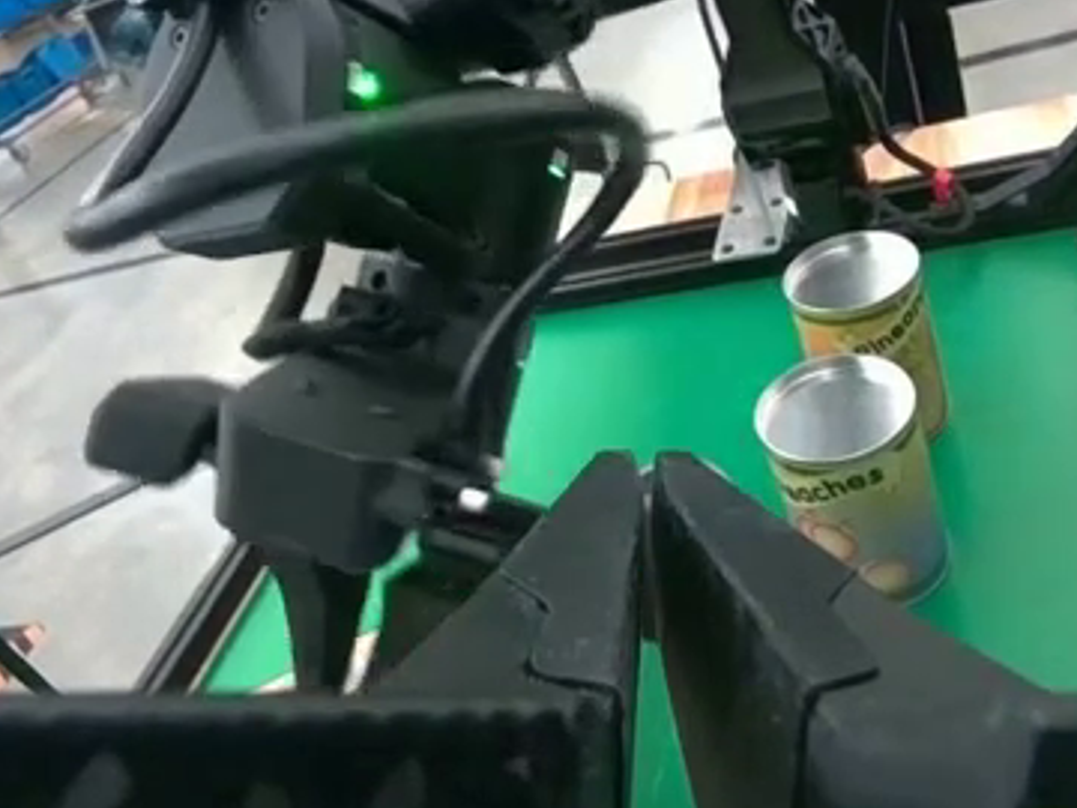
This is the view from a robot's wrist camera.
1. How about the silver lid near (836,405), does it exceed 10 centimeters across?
No.
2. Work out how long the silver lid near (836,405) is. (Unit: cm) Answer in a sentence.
It measures roughly 6.8 centimeters.
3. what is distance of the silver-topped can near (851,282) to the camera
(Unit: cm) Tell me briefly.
Somewhere near 49.2 centimeters.
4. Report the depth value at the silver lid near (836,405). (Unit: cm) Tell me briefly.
Looks like 41.7 centimeters.
